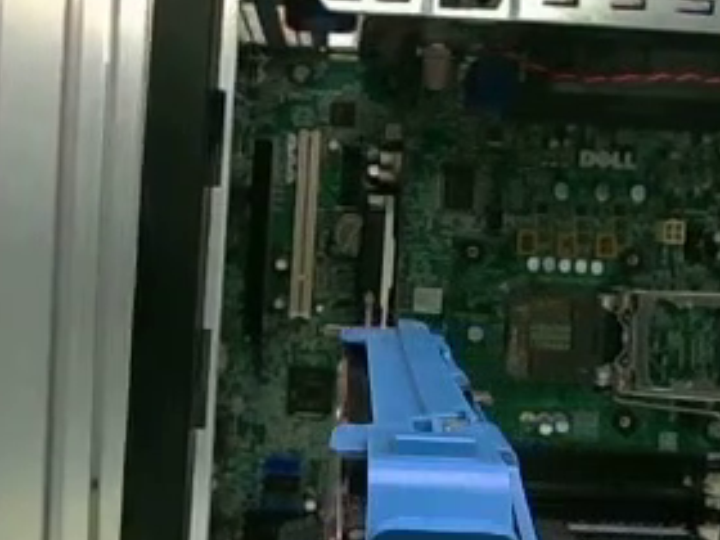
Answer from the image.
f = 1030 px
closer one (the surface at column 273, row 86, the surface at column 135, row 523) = The surface at column 135, row 523
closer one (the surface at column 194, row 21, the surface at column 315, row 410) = The surface at column 194, row 21
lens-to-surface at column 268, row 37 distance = 0.437 m
